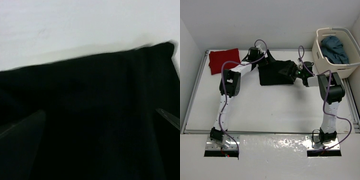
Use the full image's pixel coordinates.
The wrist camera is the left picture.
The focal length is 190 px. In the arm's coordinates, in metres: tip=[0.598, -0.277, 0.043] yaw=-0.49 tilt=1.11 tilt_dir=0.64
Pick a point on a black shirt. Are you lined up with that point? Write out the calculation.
Black shirt: at (79, 99)
Going straight down, the gripper lands at: (81, 112)
Error right in the image ≈ -0.001 m
Error up in the image ≈ 0.011 m
Image right, in the arm's axes = (cos(yaw), sin(yaw)) = (cos(-0.49), sin(-0.49)) = (0.882, -0.471)
Image up, in the arm's axes = (-sin(yaw), cos(yaw)) = (0.471, 0.882)
Move = error right * image right + error up * image up = -0.001 * (0.882, -0.471) + 0.011 * (0.471, 0.882) = (0.004, 0.010) m
Target = tip + move = (0.598, -0.277) + (0.004, 0.010) = (0.602, -0.267) m
Length of the move = sqrt(0.004^2 + 0.010^2) = 0.011 m
Lined up (within 0.02 m)? 0.011 < 0.02, so yes
